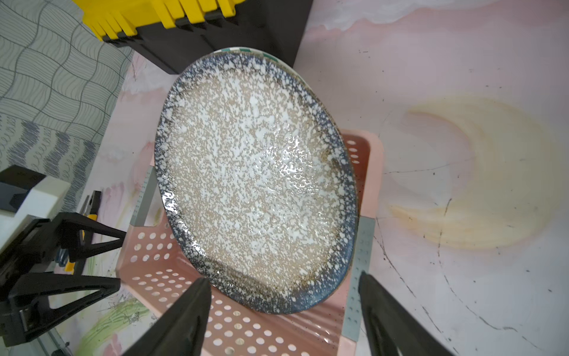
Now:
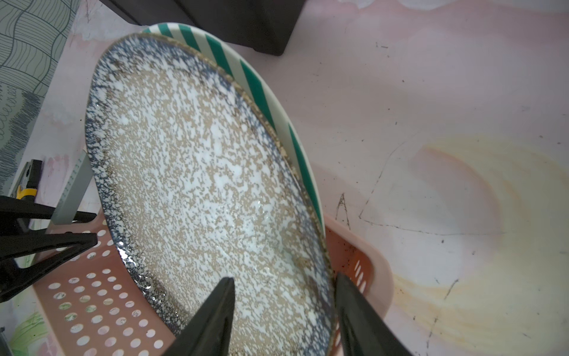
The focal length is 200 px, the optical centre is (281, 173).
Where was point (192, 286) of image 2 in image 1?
[248, 243]
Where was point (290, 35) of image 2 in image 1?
[295, 57]
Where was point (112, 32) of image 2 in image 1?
[155, 84]
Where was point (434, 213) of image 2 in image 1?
[423, 155]
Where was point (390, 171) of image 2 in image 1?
[385, 133]
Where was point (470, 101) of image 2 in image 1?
[434, 73]
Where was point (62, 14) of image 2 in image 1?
[113, 79]
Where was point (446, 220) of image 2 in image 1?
[434, 158]
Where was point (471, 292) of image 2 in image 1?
[463, 205]
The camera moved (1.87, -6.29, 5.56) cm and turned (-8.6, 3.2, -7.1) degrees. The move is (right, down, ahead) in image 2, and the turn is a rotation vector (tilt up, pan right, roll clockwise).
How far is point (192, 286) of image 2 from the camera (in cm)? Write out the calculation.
Match in image 1: (248, 243)
Lens distortion: small, but non-square pixels can throw off triangulation
Depth ≈ 18.2 cm
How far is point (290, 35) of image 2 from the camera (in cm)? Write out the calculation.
Match in image 1: (295, 57)
Lens distortion: small, but non-square pixels can throw off triangulation
Depth ≈ 23.2 cm
